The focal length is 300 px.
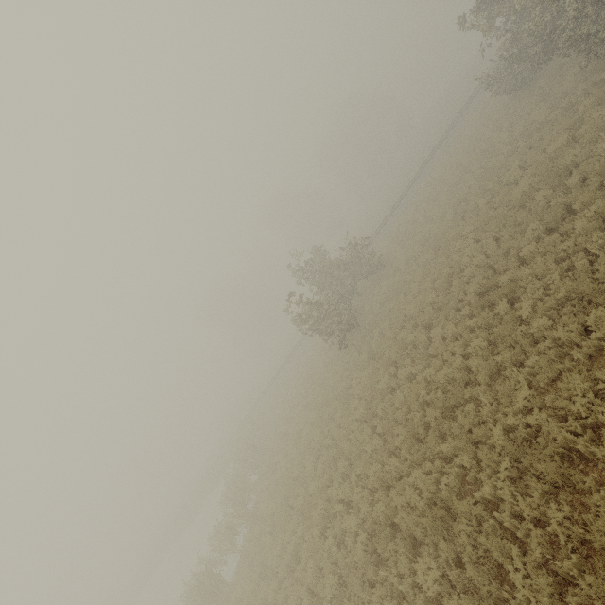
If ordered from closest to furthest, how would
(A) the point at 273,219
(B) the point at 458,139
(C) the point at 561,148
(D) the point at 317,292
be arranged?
1. (C) the point at 561,148
2. (D) the point at 317,292
3. (B) the point at 458,139
4. (A) the point at 273,219

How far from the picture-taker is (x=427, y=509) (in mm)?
8148

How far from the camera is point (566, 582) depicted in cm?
538

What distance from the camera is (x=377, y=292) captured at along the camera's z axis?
24188 mm

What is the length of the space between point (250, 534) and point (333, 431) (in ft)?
26.2

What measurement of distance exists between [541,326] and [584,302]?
3.65 feet

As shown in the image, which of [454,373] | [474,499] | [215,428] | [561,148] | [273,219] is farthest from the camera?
[215,428]

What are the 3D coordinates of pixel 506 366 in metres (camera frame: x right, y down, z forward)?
(6.13, 1.92, 9.11)

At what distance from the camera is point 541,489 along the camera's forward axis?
6336 millimetres

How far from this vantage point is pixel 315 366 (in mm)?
26750

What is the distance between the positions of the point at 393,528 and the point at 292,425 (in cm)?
1367

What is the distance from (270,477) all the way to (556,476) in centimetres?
1786

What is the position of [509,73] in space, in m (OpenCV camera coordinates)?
(14.12, -15.67, 20.67)

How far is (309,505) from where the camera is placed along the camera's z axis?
1351cm

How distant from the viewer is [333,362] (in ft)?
74.5

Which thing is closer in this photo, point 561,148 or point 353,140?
point 561,148

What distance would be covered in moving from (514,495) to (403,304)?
11.5m

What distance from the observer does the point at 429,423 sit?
10.5m

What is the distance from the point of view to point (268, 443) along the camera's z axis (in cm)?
2509

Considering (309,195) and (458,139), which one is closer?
(458,139)

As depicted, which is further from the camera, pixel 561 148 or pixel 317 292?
pixel 317 292
